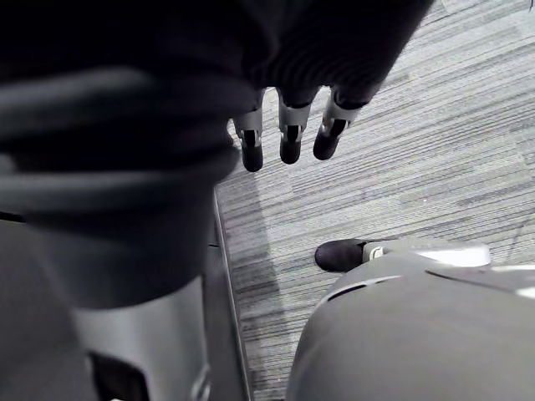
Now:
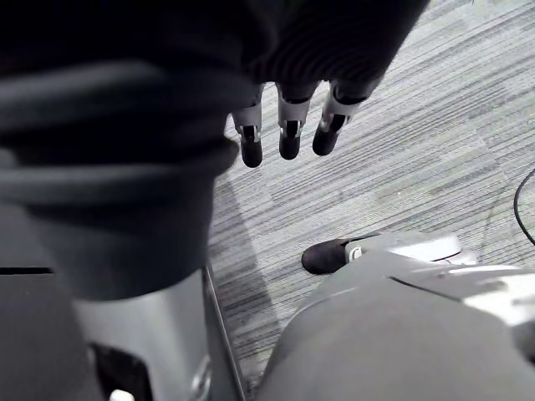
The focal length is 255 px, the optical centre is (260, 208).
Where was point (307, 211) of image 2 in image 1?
[326, 207]
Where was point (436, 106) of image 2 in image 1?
[477, 114]
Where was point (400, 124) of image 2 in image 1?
[436, 129]
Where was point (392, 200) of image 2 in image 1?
[416, 206]
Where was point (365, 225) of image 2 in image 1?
[385, 228]
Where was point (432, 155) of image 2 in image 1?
[466, 165]
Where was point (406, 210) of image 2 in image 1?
[430, 218]
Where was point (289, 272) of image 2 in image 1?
[301, 265]
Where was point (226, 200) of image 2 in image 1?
[246, 186]
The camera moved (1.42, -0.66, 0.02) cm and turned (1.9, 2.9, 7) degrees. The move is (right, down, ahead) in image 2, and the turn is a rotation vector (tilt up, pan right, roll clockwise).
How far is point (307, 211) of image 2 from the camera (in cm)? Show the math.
Same point in image 1: (326, 207)
Lens distortion: small
Without the rotation = (326, 207) rotated by (-1.9, -2.9, -7) degrees = (312, 208)
Parallax in x = 312 - 307 = 5 px, too small to triangulate
Depth by eye ≈ 61.1 cm
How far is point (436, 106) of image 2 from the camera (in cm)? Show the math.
Same point in image 1: (477, 114)
Lens distortion: small
Without the rotation = (477, 114) rotated by (-1.9, -2.9, -7) degrees = (441, 103)
Parallax in x = 441 - 436 = 5 px, too small to triangulate
Depth by eye ≈ 58.3 cm
